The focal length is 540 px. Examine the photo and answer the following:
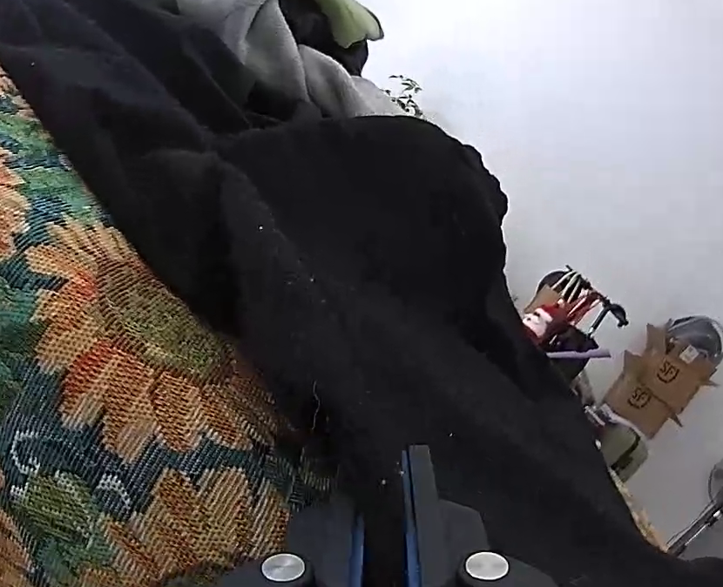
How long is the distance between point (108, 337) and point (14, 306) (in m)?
0.027

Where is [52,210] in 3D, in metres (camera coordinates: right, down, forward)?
(-0.094, -0.026, 0.142)

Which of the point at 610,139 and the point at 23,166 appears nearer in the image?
the point at 23,166

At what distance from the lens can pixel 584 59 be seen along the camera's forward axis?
2.470 meters

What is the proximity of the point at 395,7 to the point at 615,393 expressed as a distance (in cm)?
239.2

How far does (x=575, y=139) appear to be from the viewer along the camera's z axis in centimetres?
254.4

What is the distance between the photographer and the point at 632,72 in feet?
7.974

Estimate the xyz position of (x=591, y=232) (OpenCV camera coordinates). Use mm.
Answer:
(1185, -325, 2594)

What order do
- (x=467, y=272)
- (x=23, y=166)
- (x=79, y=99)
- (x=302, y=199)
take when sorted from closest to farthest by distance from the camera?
(x=23, y=166) < (x=79, y=99) < (x=302, y=199) < (x=467, y=272)

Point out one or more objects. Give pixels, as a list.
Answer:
- black knit garment [353, 247]

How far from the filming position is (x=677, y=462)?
2.613 m

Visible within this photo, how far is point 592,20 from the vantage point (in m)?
2.424

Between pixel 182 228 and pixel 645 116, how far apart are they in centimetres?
292.1

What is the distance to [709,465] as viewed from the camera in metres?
2.584

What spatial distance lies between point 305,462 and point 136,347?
2.14 inches

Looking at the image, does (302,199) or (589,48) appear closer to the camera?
(302,199)

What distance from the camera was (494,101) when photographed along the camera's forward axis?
2587mm

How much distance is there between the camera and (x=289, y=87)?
37.2cm
